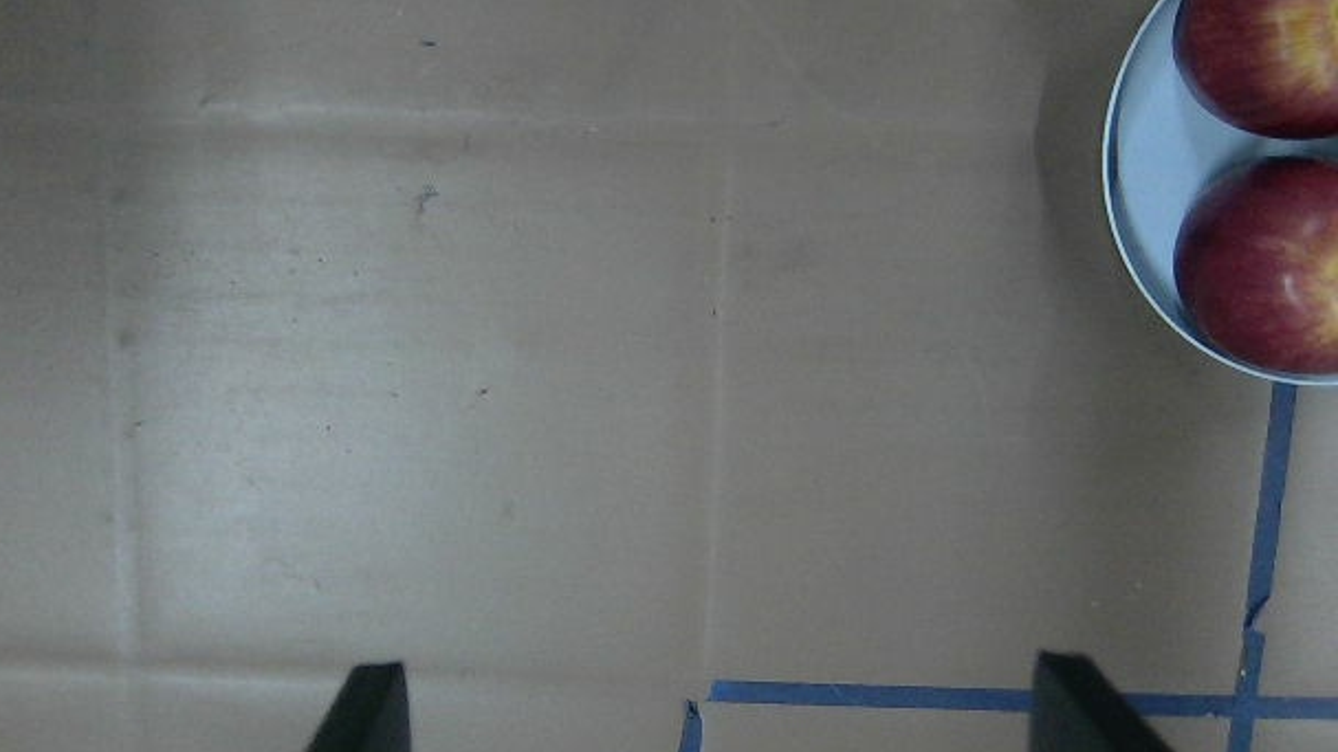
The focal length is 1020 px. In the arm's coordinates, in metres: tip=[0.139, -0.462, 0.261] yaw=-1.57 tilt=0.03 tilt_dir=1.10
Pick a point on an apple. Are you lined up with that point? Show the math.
Apple: pixel (1257, 18)
Spot straight below the gripper: (688, 407)
Error right in the image ≈ 0.185 m
Error up in the image ≈ 0.138 m
Image right, in the arm's axes = (cos(yaw), sin(yaw)) = (cos(-1.57), sin(-1.57)) = (0.001, -1.000)
Image up, in the arm's axes = (-sin(yaw), cos(yaw)) = (1.000, 0.001)
Move = error right * image right + error up * image up = 0.185 * (0.001, -1.000) + 0.138 * (1.000, 0.001) = (0.138, -0.185) m
Target = tip + move = (0.139, -0.462) + (0.138, -0.185) = (0.277, -0.647) m
Length of the move = sqrt(0.138^2 + (-0.185)^2) = 0.231 m
Lined up (within 0.02 m)? 0.231 >= 0.02, so no
